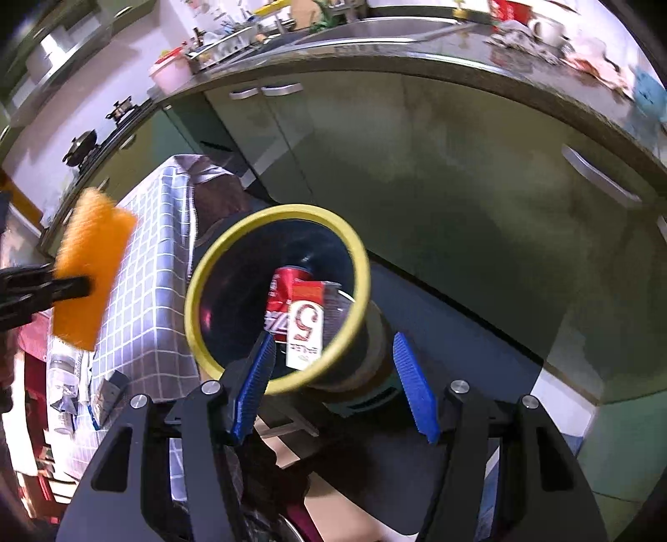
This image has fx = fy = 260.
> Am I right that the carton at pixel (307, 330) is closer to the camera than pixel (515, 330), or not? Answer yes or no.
Yes
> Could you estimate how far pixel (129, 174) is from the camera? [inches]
About 48.3 inches.
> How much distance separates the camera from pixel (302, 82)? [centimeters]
Pixel (302, 82) sits about 41.7 centimeters away.
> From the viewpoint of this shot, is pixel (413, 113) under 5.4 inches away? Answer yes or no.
No
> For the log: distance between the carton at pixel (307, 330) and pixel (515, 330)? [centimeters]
Somewhere around 66.1 centimeters.
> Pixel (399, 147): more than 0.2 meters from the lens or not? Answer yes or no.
Yes
